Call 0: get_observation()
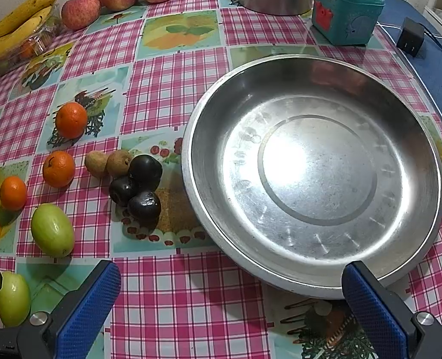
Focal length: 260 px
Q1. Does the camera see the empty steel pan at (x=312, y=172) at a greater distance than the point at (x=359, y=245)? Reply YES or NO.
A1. YES

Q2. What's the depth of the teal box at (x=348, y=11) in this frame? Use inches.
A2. 10 in.

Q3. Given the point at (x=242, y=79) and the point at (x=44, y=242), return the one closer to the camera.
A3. The point at (x=44, y=242), by the look of it.

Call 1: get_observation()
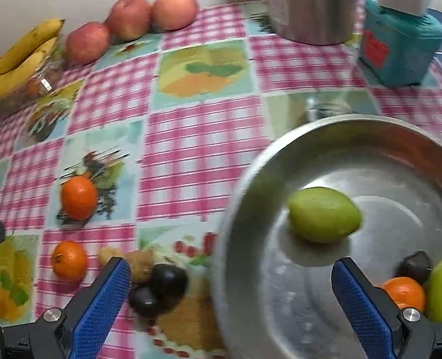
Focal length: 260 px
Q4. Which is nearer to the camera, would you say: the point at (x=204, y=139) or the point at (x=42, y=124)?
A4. The closer one is the point at (x=204, y=139).

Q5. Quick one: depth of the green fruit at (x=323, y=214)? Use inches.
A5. It's about 6 in away.

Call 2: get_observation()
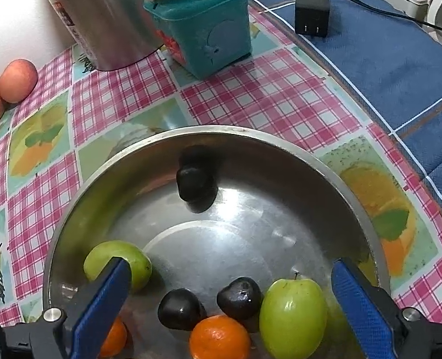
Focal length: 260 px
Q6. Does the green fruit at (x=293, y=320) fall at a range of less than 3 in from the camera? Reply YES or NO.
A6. NO

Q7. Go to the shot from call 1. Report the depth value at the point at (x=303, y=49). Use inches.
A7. I'd say 11 in.

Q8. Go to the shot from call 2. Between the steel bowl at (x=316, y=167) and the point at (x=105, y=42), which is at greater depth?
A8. The more distant is the point at (x=105, y=42).

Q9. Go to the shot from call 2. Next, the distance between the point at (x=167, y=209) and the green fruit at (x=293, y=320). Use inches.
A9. Looks like 5 in.

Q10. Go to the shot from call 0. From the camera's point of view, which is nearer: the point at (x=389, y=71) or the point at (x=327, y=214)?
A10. Going with the point at (x=327, y=214).

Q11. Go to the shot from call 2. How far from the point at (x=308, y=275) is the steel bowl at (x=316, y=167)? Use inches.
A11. About 3 in, straight-line.

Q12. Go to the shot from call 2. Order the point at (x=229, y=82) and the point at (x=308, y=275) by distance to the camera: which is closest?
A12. The point at (x=308, y=275) is in front.

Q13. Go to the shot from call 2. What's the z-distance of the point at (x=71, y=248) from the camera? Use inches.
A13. It's 7 in away.

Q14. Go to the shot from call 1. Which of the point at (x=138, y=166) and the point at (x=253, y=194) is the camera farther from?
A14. I'd go with the point at (x=138, y=166).

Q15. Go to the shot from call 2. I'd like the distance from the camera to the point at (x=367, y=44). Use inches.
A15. That's 9 in.

